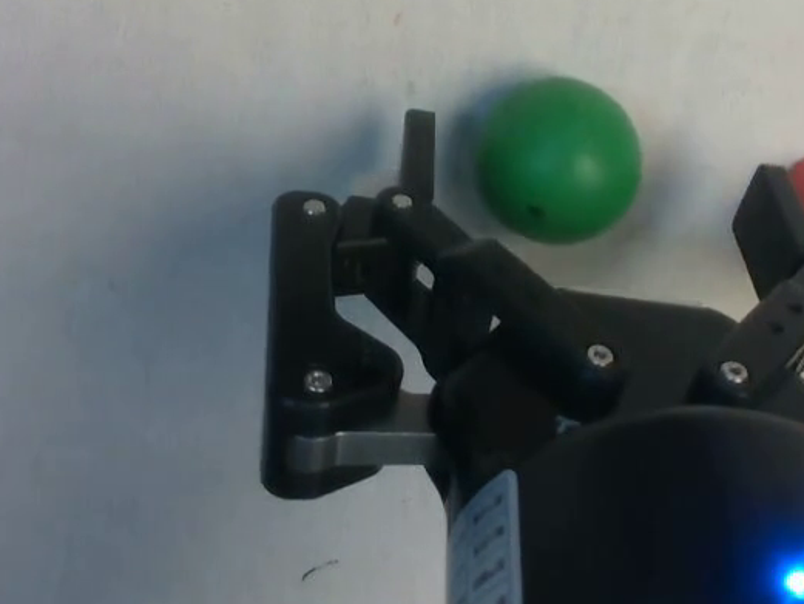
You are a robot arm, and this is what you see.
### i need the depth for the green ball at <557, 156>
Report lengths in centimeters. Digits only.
22.8

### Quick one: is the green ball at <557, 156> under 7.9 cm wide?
Yes

